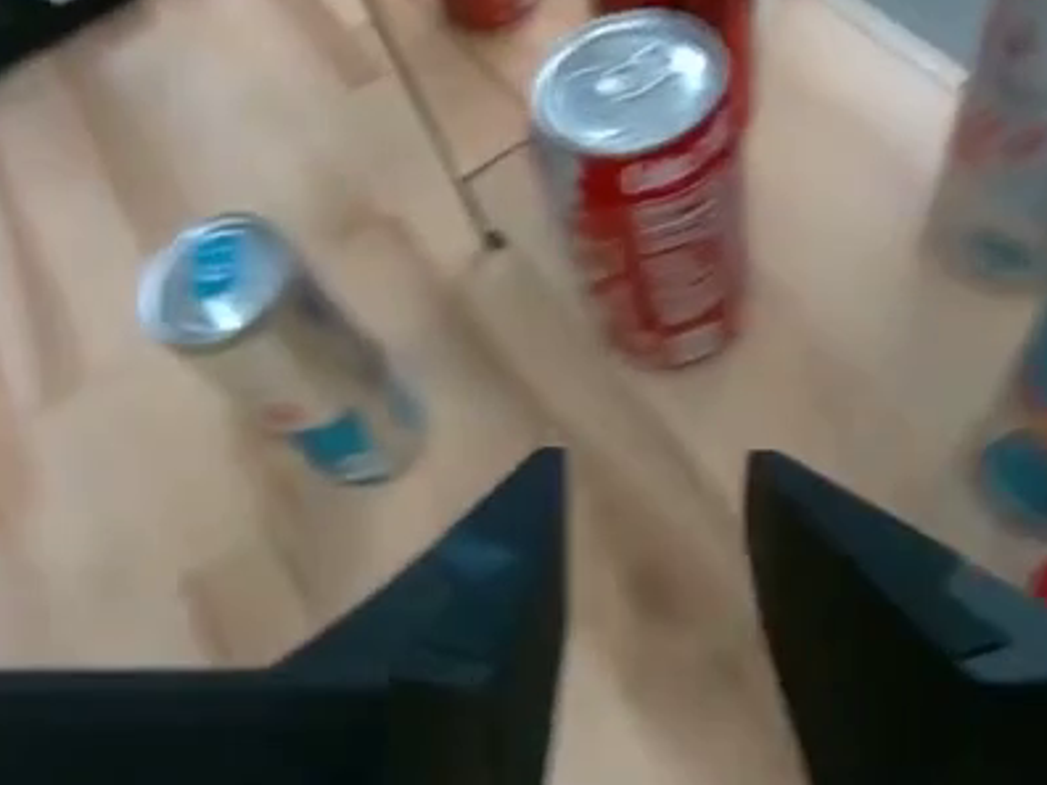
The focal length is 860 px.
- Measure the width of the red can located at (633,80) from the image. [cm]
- 5.5 cm
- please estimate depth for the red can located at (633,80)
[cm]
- 24.0 cm
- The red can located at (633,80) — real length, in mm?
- 123 mm
